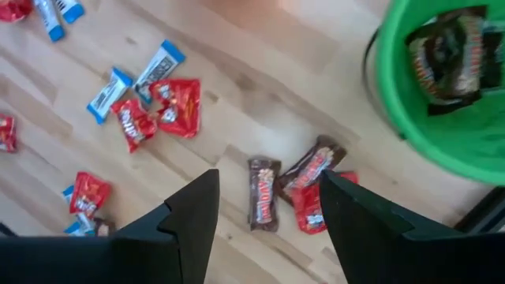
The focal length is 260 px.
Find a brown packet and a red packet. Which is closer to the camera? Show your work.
Brown packet: at (263, 166), depth ≈ 32.5 cm
Red packet: at (137, 121), depth ≈ 36.1 cm
Compare the depths: 32.5 < 36.1
Answer: brown packet
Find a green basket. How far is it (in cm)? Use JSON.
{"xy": [458, 138], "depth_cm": 21.6}
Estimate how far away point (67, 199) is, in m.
0.43
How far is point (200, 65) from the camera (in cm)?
34.0
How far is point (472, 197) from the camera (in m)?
0.29
